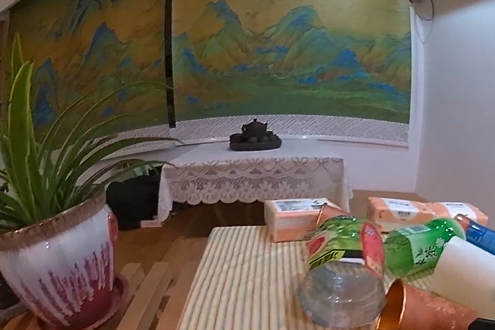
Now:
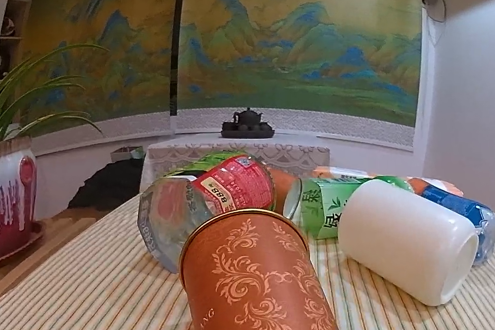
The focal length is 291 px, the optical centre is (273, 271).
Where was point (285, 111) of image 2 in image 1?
[284, 116]
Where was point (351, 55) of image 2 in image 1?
[345, 58]
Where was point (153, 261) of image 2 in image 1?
[303, 319]
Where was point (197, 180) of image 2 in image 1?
[365, 263]
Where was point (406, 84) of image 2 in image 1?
[398, 83]
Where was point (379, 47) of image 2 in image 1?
[370, 48]
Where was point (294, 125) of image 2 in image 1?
[293, 130]
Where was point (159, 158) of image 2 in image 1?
[175, 177]
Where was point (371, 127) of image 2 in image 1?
[367, 127]
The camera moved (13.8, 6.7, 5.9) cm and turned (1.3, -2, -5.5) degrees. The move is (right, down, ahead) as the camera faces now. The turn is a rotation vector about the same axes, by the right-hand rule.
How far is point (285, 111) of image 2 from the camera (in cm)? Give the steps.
In image 1: (284, 116)
Lens distortion: too large to triangulate
Depth ≈ 152.0 cm
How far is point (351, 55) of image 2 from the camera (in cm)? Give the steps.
In image 1: (345, 58)
Lens distortion: too large to triangulate
Depth ≈ 130.6 cm
